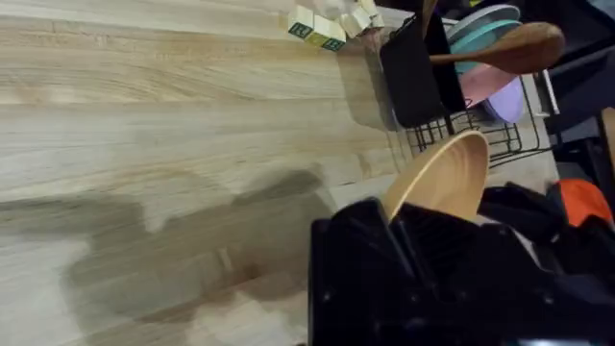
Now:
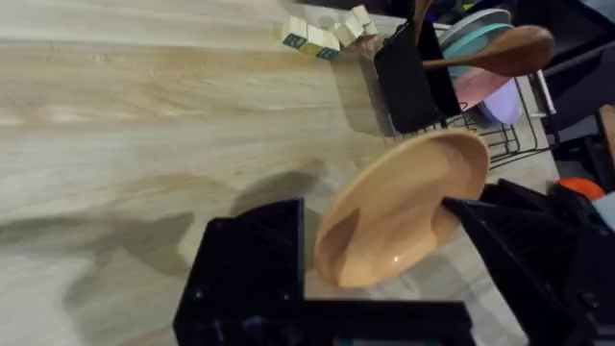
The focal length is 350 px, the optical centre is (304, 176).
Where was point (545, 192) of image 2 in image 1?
[544, 193]
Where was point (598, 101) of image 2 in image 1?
[601, 103]
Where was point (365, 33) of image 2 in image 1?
[372, 25]
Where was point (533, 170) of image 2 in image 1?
[534, 170]
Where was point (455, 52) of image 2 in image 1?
[462, 47]
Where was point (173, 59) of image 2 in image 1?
[176, 43]
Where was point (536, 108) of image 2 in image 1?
[540, 107]
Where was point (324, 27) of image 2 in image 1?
[330, 17]
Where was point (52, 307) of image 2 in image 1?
[47, 289]
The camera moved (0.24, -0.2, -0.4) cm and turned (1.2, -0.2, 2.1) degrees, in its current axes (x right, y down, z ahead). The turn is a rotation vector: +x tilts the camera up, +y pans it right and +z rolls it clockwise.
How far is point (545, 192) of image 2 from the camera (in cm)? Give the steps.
Same point in image 1: (544, 193)
Lens distortion: small
With the camera's turn undone = (544, 193) rotated by (-1.2, 0.2, -2.1) degrees = (547, 192)
Shift in x = 547 - 545 = 2 px, too small to triangulate
Estimated depth ≈ 87.8 cm
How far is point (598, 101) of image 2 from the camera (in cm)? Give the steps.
Same point in image 1: (601, 103)
Lens distortion: small
With the camera's turn undone = (601, 103) rotated by (-1.2, 0.2, -2.1) degrees = (599, 100)
Shift in x = 599 - 598 = 1 px, too small to triangulate
Estimated depth ≈ 154.4 cm
